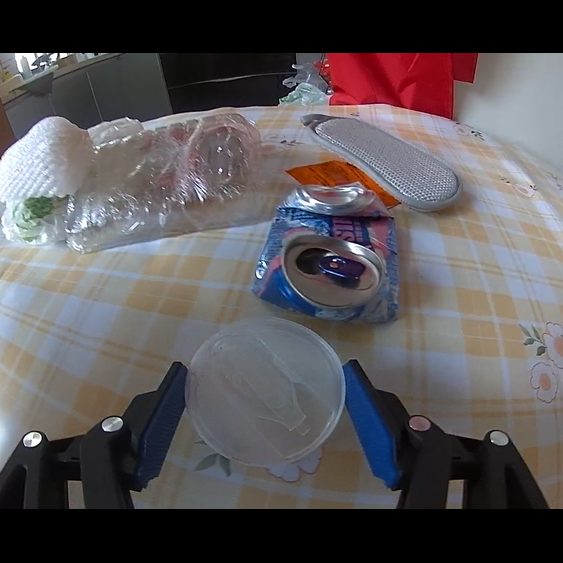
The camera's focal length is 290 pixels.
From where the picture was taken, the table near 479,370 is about 0.13 m away.
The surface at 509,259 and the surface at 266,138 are 0.30 m apart.
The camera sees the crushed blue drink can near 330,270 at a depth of 0.14 m.
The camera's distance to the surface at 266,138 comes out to 0.34 m.
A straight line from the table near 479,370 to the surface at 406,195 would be 0.14 m long.
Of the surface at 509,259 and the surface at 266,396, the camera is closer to the surface at 266,396.
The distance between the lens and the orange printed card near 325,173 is 0.24 m.
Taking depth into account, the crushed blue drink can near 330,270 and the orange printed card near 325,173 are 0.13 m apart.
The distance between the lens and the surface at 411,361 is 0.14 m.
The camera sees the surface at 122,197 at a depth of 0.20 m.
